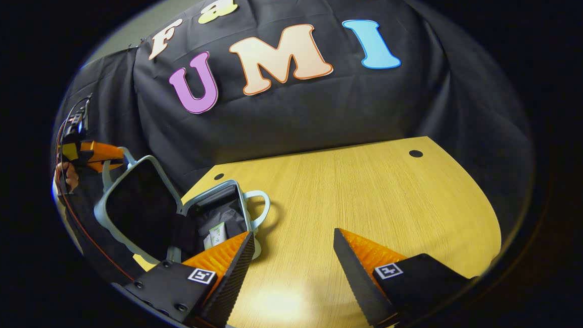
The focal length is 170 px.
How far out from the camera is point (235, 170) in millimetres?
760

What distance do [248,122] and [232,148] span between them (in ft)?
0.612

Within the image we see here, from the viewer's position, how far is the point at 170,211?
36.5 cm

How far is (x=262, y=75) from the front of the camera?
0.550 meters

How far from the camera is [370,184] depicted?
0.431m

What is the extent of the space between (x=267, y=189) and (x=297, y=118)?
1.125ft

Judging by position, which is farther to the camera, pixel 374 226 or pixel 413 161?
pixel 413 161

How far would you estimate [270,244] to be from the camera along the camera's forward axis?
33.9 centimetres

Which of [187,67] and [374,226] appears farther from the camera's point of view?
[187,67]

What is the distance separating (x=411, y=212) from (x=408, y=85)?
0.573 meters

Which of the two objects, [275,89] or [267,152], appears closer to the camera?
[275,89]

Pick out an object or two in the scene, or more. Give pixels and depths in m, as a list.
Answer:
- small pale product (217, 233): 0.365 m
- wooden table (372, 196): 0.389 m
- pale blue suitcase (172, 201): 0.402 m

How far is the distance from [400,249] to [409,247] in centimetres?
2.2

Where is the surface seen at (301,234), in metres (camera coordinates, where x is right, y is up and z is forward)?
(0.023, -0.190, 0.347)

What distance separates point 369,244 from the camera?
0.104 metres

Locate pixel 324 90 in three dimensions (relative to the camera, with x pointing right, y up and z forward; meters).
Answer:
(0.128, 0.323, 0.554)

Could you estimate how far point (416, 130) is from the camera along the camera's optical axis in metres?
0.562

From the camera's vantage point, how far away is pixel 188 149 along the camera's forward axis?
0.797 metres
